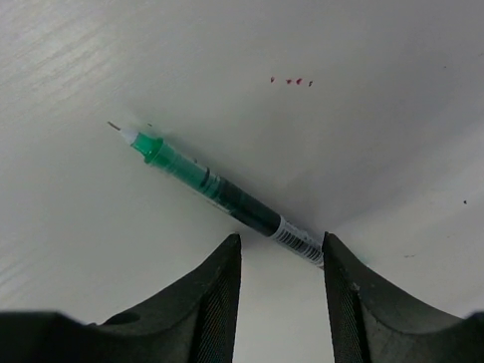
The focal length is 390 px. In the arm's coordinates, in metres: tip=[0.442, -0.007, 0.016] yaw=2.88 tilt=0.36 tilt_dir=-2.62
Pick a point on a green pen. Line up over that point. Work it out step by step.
Green pen: at (219, 190)
Going straight down, the gripper lands at: (276, 238)
Offset right in the picture ≈ -0.019 m
Offset up in the picture ≈ 0.026 m
Picture right, in the arm's axes = (cos(yaw), sin(yaw)) = (cos(2.88), sin(2.88)) = (-0.966, 0.259)
Picture up, in the arm's axes = (-sin(yaw), cos(yaw)) = (-0.259, -0.966)
Move = offset right × picture right + offset up × picture up = -0.019 × (-0.966, 0.259) + 0.026 × (-0.259, -0.966) = (0.012, -0.030) m
Target = tip + move = (0.442, -0.007) + (0.012, -0.030) = (0.454, -0.037) m
Distance to move = √(0.012² + (-0.030)²) = 0.032 m
Lined up before moving (within 0.02 m)? 0.032 ≥ 0.02, so no
